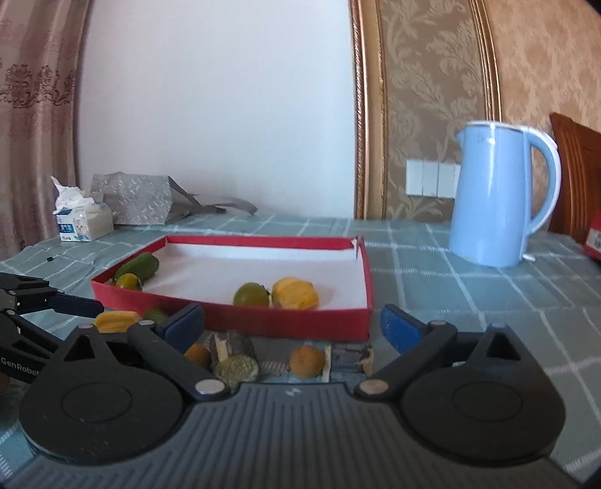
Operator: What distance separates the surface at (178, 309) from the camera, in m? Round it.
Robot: 0.25 metres
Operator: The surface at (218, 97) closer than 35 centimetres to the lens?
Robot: No
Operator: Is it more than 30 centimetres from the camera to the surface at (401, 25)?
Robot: Yes
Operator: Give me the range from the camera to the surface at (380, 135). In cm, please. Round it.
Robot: 65 centimetres
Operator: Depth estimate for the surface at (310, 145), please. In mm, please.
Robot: 794 millimetres
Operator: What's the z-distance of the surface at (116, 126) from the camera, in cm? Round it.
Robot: 93 centimetres
